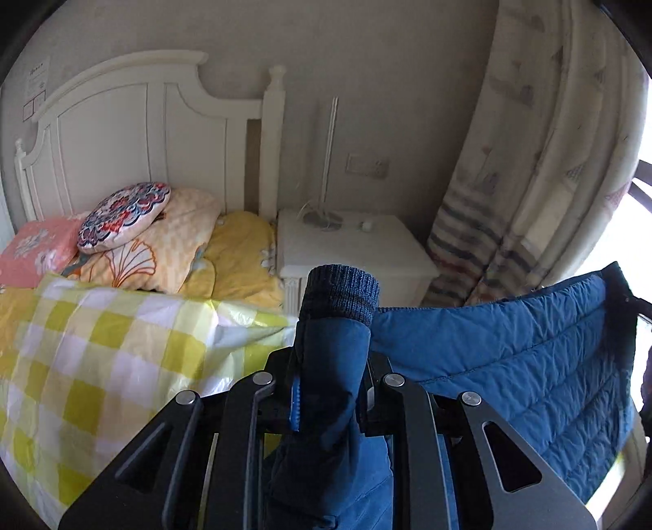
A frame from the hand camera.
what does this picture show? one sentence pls A robot-style gripper holds a blue quilted garment in a bedroom with a white bed, a nightstand and a curtained window.
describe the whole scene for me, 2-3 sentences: A wrist or gripper camera looks into a bedroom, with black gripper jaws on a blue quilted garment in the foreground. Behind it is a bed with a white headboard, patterned pillows and a yellow and white checked cover. A white nightstand with a slim lamp stands next to the bed, and a patterned curtain hangs by a bright window on the right.
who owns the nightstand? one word Unknown
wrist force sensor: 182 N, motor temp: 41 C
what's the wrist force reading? The wrist force sensor reads 182 N.
How far is the sleeve located at 332,367 from me, looking through this camera, in inches? Return JSON. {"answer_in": 3.2}
